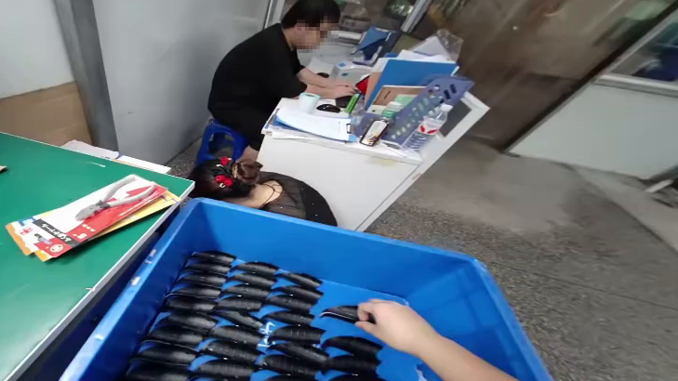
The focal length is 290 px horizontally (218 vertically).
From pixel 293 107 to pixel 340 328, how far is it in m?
1.091

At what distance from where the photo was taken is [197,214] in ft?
1.709

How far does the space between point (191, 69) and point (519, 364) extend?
7.146ft

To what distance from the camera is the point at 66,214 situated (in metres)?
0.282

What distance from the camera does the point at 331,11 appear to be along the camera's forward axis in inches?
57.63

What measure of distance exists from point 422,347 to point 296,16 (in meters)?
1.689

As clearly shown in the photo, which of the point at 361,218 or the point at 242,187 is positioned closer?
the point at 242,187

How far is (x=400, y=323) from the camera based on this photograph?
0.502m

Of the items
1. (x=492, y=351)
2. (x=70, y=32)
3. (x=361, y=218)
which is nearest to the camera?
(x=492, y=351)

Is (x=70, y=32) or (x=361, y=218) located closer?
(x=70, y=32)

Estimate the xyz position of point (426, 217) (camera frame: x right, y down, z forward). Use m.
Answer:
(0.554, 0.257, 2.473)

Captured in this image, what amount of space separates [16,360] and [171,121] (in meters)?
1.917

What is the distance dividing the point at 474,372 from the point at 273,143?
0.979 m

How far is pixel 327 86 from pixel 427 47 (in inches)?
24.76

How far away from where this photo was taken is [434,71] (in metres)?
1.234

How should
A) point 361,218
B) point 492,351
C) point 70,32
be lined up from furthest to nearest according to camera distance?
point 361,218 > point 70,32 > point 492,351

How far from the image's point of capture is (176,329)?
0.449 m

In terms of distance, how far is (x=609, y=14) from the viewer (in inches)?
131.88

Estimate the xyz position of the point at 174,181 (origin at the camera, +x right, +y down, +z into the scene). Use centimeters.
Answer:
(-28.4, -2.4, 46.2)

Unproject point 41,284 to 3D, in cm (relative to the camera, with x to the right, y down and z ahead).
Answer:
(-32.0, 14.0, 22.8)

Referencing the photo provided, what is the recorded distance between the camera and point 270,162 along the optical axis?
1178 mm

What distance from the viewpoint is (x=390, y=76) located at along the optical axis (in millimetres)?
1186
